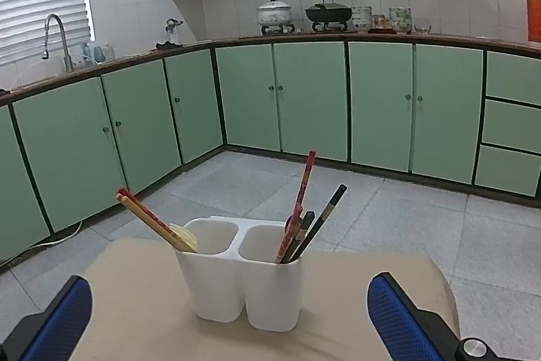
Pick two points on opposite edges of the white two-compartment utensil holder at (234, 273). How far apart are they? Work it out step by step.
Real size: about 14.2 cm
Edge pixels: (179, 267), (301, 279)
Apparent size = sqrt((301 - 179)^2 + (279 - 267)^2) = 123 px
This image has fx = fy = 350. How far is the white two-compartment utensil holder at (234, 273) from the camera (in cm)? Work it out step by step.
Distance from the camera = focal length * real size / apparent size = 350 * 14.2 / 123 = 40.4 cm
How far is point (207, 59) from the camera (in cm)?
223.1
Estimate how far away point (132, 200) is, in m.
0.34
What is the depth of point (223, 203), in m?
1.81
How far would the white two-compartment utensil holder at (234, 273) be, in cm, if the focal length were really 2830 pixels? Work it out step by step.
Distance from the camera = focal length * real size / apparent size = 2830 * 14.2 / 123 = 326.7 cm
